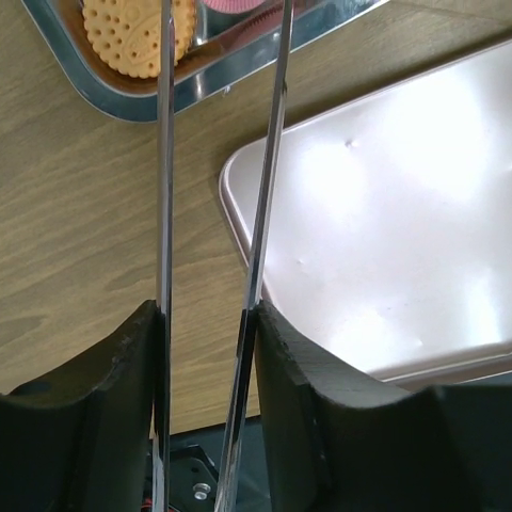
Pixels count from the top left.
(1) Q: lateral offset of the dotted orange cookie at 129,37 from the end effector's fingertips.
Options: left by 0.033 m | right by 0.033 m
Solution: left by 0.033 m
(2) How far forward of the tool tip is the dotted orange cookie at 129,37, along the tool axis?
Options: 0.032 m | 0.107 m | 0.059 m | 0.018 m
Solution: 0.107 m
